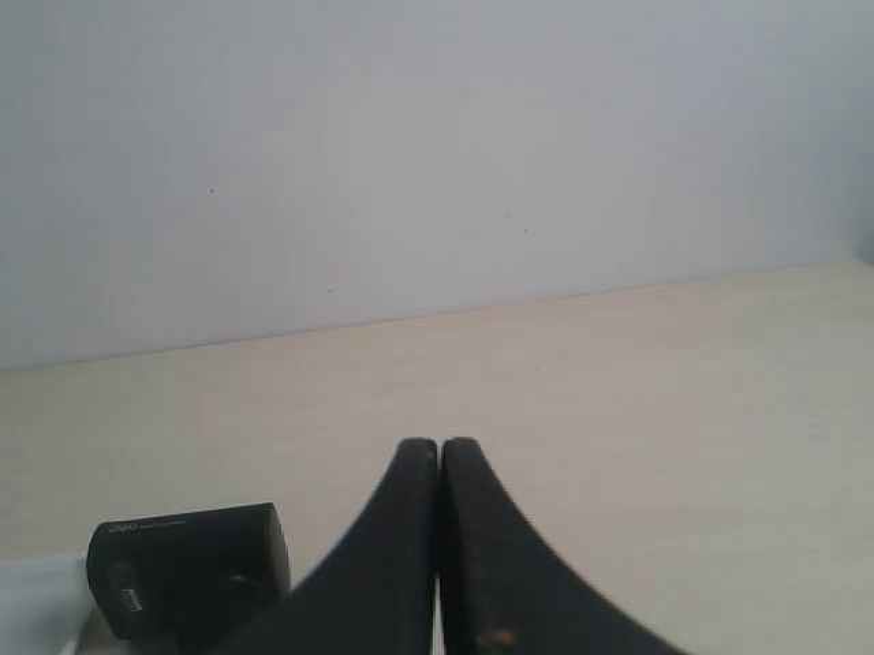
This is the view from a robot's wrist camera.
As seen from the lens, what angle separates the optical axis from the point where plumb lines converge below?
approx. 65 degrees

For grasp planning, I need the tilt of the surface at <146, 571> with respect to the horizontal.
approx. 77 degrees

